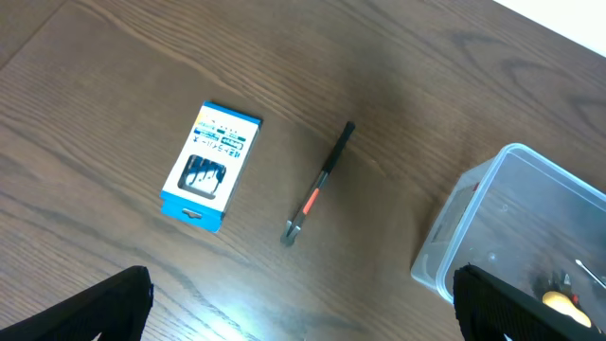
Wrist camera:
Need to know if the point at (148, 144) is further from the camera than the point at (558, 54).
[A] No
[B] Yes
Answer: [A] No
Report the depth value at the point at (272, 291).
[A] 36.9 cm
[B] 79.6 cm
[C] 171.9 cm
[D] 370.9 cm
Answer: [A] 36.9 cm
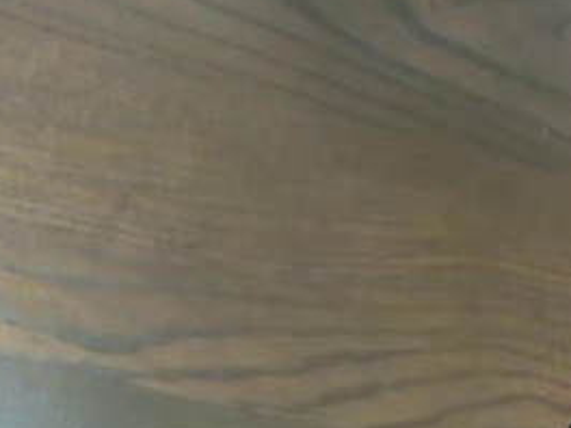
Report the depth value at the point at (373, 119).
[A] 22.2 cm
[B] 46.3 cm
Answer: [B] 46.3 cm
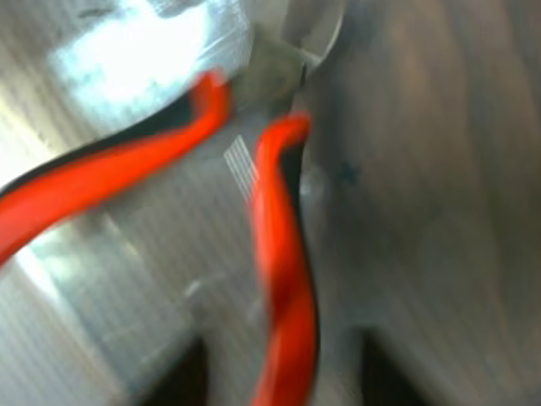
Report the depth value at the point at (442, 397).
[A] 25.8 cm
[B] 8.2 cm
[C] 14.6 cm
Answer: [C] 14.6 cm
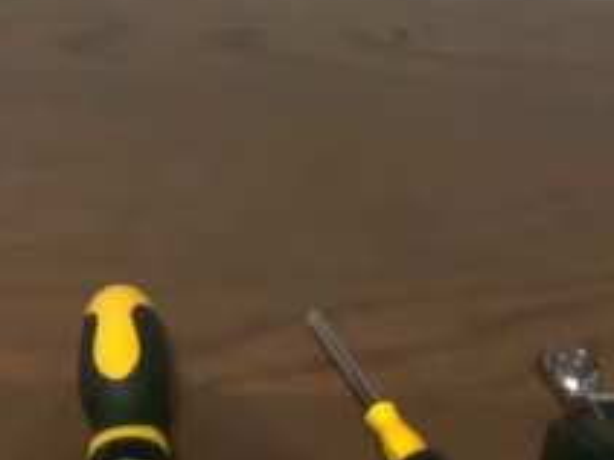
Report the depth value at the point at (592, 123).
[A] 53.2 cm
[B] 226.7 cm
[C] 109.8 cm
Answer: [A] 53.2 cm
